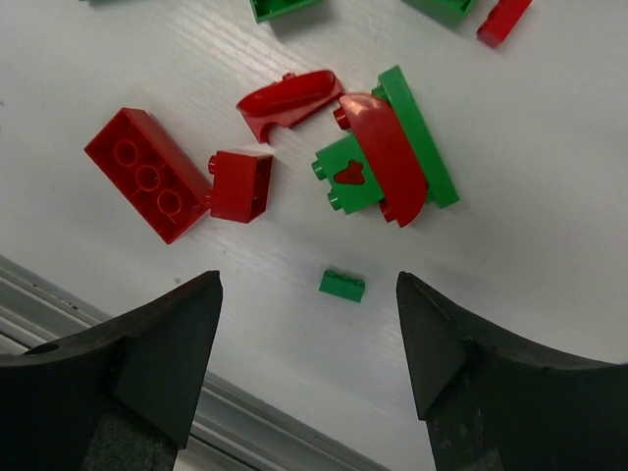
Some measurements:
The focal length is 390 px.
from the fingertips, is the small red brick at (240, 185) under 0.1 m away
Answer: yes
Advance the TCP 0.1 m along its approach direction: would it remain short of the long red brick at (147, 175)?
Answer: no
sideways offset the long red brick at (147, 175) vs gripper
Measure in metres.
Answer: left 0.083
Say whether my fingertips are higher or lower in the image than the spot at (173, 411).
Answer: higher
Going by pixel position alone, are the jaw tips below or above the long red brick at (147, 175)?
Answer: below
